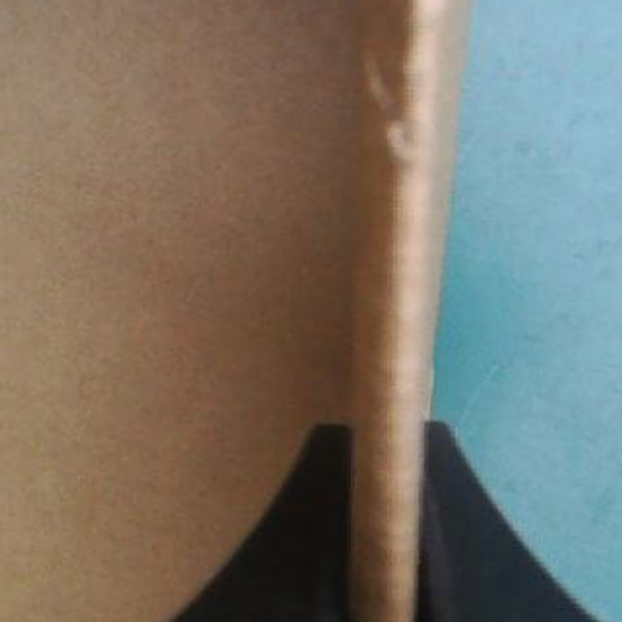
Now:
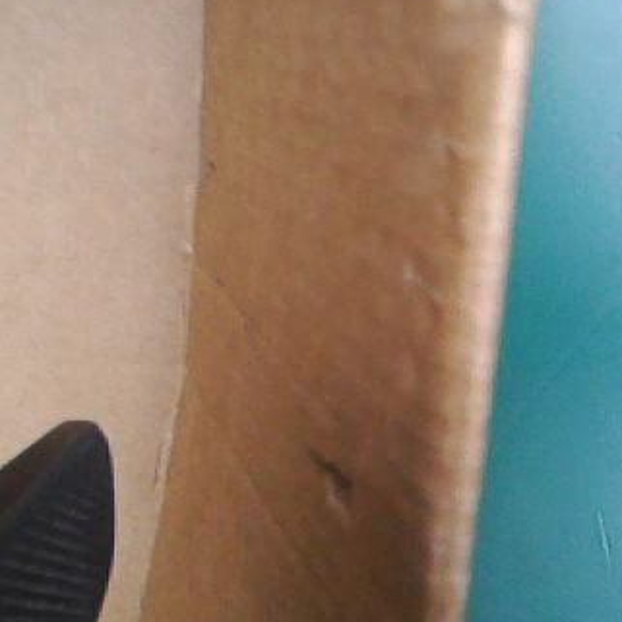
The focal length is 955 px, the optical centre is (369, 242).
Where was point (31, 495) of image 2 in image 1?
on the gripper
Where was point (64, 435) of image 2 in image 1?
on the gripper
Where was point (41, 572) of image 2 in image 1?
on the gripper
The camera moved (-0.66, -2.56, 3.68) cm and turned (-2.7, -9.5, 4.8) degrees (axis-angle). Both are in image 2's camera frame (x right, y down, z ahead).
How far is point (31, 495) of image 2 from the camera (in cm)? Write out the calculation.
In image 1: it moves with the camera, so can't triangulate
Depth ~ 9.7 cm
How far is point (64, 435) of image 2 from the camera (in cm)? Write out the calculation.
In image 1: it moves with the camera, so can't triangulate
Depth ~ 11.2 cm
